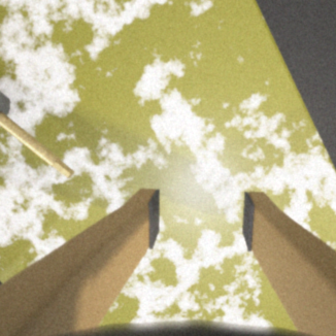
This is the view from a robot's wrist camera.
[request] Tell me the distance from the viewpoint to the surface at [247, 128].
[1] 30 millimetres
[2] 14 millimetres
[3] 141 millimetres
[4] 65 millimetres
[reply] [3]
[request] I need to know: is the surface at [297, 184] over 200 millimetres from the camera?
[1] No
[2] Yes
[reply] [1]
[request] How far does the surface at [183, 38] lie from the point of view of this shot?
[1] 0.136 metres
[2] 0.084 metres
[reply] [1]
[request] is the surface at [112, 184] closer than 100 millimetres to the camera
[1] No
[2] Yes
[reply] [1]
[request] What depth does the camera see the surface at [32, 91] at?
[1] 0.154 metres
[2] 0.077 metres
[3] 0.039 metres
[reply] [1]
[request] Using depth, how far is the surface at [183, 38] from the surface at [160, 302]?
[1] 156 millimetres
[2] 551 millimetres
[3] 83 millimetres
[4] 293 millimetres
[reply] [1]
